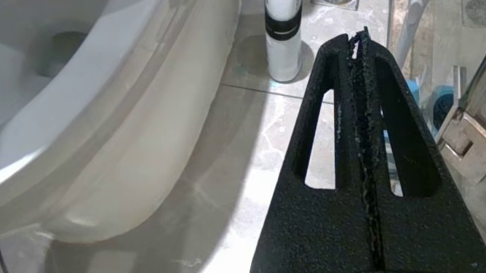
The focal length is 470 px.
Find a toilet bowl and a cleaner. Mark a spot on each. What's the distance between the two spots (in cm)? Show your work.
Toilet bowl: pixel (20, 29), depth ~ 63.2 cm
Cleaner: pixel (283, 15), depth ~ 73.9 cm
Gap across the image ~ 35.1 cm
Depth gap = 73.9 - 63.2 = 10.7 cm
Total distance = sqrt(gap across the image**2 + depth gap**2) = sqrt(35.1**2 + 10.7**2) = 36.7 cm
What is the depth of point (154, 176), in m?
0.697
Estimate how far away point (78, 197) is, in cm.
51.9
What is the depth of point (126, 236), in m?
0.720
